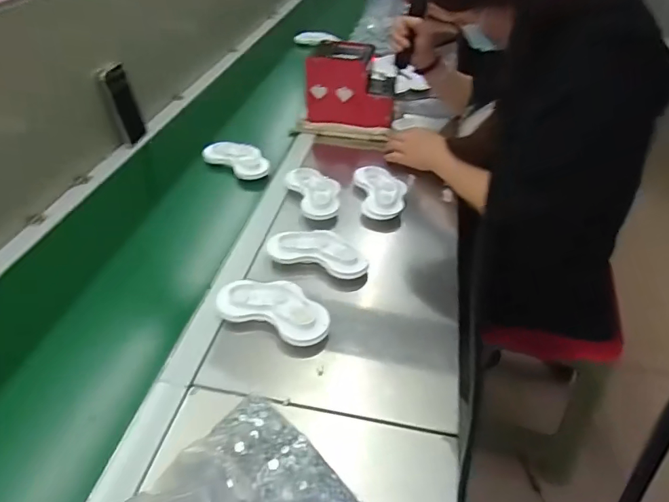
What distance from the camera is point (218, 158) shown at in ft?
2.92

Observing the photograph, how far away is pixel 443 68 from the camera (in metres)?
0.99

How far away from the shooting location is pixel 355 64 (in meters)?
0.94

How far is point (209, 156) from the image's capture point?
0.90 m

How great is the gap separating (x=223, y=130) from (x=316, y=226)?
0.59m

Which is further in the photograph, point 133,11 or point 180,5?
point 180,5

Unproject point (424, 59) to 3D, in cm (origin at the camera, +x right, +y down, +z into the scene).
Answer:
(19.0, -40.5, 97.4)

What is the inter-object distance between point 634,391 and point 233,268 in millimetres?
2057

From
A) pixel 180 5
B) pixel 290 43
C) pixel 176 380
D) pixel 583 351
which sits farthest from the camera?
pixel 290 43

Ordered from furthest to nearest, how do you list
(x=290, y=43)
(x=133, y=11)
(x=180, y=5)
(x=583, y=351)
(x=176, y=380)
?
1. (x=290, y=43)
2. (x=180, y=5)
3. (x=133, y=11)
4. (x=583, y=351)
5. (x=176, y=380)

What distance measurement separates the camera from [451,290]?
0.67 meters

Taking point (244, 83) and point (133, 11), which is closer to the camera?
point (133, 11)

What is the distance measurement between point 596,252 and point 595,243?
1.30 inches

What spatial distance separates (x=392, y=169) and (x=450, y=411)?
0.56 m

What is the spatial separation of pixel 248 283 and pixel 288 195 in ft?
0.87

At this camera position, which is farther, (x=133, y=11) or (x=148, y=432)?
(x=133, y=11)

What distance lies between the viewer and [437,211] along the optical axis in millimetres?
800

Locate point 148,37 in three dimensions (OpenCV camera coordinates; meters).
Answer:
(-0.495, -0.570, 1.230)

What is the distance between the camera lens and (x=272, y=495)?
0.40 m

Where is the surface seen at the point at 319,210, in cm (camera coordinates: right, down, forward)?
(-2.5, -6.6, 75.6)

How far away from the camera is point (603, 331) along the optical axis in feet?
3.30

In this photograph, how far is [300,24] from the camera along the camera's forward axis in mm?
2461

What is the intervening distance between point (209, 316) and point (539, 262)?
0.83 meters
